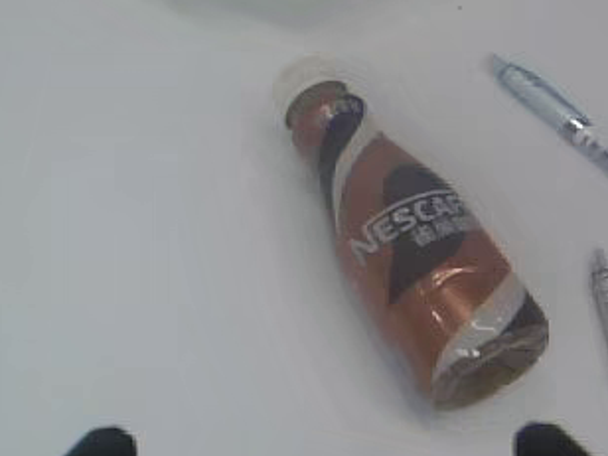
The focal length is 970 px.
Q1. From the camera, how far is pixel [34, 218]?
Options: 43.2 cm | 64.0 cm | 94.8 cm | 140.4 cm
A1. 43.2 cm

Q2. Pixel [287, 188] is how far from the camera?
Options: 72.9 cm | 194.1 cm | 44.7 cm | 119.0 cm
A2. 44.7 cm

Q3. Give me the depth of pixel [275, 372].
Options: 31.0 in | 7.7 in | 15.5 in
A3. 15.5 in

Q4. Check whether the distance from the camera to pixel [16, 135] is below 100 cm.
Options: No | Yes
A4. Yes

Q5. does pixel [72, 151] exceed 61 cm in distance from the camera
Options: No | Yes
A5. No

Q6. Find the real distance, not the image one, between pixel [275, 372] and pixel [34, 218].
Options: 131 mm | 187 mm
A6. 131 mm

